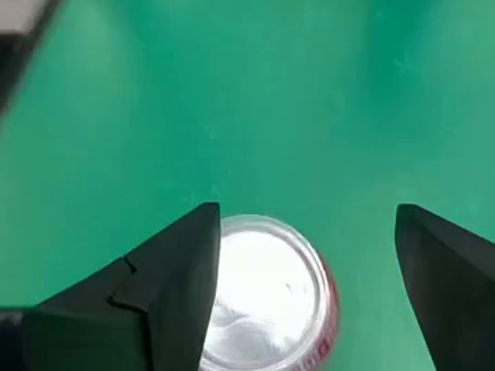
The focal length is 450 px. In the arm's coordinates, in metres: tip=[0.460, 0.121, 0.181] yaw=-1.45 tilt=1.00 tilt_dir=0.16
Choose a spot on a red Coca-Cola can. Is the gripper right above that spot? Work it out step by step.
Red Coca-Cola can: at (274, 322)
Where the gripper would land: (311, 293)
Offset right in the image ≈ -0.012 m
Offset up in the image ≈ -0.010 m
Image right, in the arm's axes = (cos(yaw), sin(yaw)) = (cos(-1.45), sin(-1.45)) = (0.121, -0.993)
Image up, in the arm's axes = (-sin(yaw), cos(yaw)) = (0.993, 0.121)
Move = offset right × image right + offset up × image up = -0.012 × (0.121, -0.993) + (-0.010) × (0.993, 0.121) = (-0.011, 0.011) m
Goal = tip + move = (0.460, 0.121) + (-0.011, 0.011) = (0.449, 0.132) m
Distance to move = √((-0.011)² + 0.011²) = 0.016 m
Lined up (within 0.02 m)? 0.016 < 0.02, so yes
